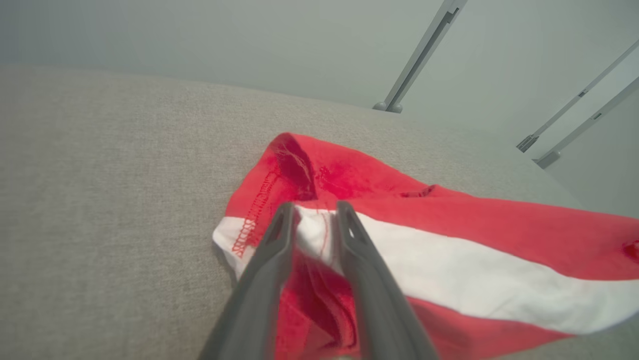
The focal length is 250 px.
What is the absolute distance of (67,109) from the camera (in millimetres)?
159

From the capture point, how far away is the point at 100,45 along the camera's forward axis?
37.8cm

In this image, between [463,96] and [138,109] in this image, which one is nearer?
[138,109]

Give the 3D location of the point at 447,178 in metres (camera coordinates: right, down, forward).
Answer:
(0.149, 0.006, 0.280)

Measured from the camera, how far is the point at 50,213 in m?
0.111

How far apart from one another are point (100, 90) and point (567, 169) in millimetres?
1501

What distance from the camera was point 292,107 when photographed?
0.264m

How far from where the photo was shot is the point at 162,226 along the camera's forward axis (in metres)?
0.125

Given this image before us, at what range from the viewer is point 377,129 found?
0.988 feet

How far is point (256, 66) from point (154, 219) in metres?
0.446

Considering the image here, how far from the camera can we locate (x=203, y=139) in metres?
0.179

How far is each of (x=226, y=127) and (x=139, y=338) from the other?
14.6 centimetres

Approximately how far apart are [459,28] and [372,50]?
245 millimetres

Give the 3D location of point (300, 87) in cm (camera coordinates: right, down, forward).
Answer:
(-3.7, -20.0, 57.2)

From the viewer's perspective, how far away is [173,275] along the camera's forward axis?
0.368ft

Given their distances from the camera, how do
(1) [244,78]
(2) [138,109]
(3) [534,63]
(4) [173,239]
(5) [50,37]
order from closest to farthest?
1. (4) [173,239]
2. (2) [138,109]
3. (5) [50,37]
4. (1) [244,78]
5. (3) [534,63]

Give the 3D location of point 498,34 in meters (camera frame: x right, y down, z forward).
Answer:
(0.497, -0.379, 0.646)

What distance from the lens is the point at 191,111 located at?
19.9cm

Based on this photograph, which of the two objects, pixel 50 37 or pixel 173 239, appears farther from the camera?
pixel 50 37

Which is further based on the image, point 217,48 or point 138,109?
point 217,48

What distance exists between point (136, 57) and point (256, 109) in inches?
13.25

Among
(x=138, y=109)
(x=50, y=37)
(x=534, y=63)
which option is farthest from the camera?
(x=534, y=63)

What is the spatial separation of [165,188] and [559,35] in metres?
1.100
